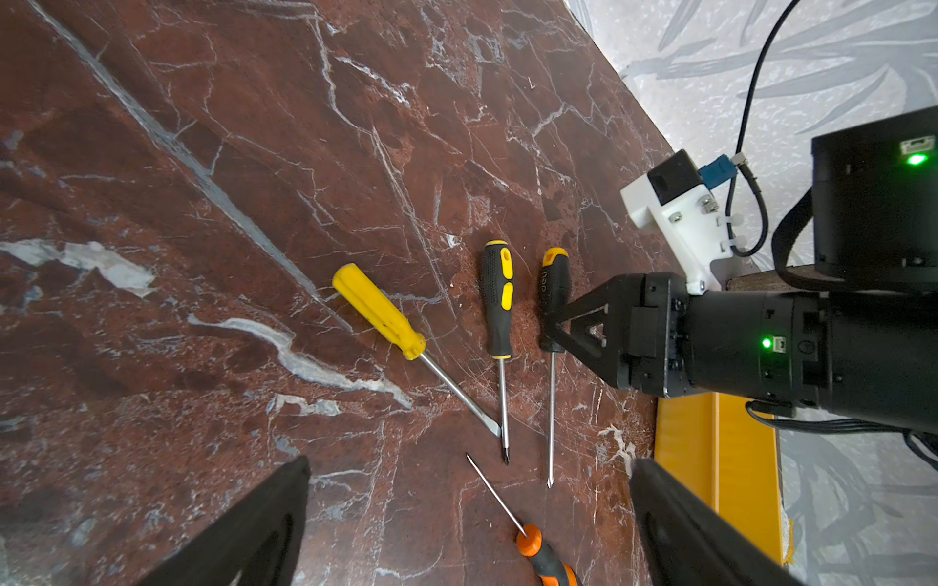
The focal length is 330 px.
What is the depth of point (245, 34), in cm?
19.1
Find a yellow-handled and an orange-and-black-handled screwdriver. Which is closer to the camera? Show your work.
Yellow-handled: at (356, 287), depth ≈ 18.6 cm
Orange-and-black-handled screwdriver: at (539, 550), depth ≈ 23.3 cm
Comparison: 18.6 < 23.3
Closer to the camera: yellow-handled
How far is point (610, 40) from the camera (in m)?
0.457
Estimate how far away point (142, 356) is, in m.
0.146
